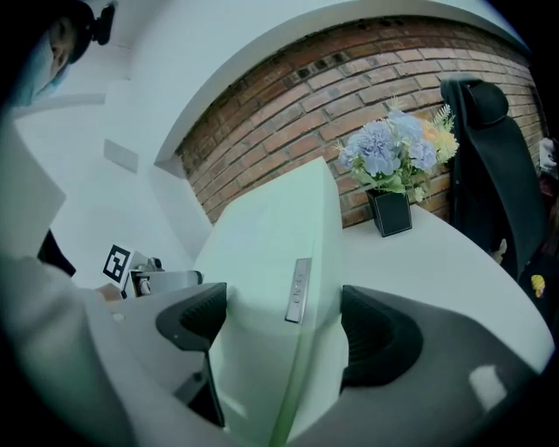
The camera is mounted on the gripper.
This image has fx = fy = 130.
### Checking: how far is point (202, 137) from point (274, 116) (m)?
approx. 0.367 m

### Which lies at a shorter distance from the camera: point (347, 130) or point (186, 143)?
point (347, 130)

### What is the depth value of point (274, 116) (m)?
approx. 0.392 m

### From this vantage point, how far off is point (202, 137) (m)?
approx. 0.506 m

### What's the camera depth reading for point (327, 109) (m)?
approx. 0.335 m

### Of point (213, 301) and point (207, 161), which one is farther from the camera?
point (207, 161)

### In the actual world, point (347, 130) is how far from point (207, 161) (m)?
approx. 0.591 m

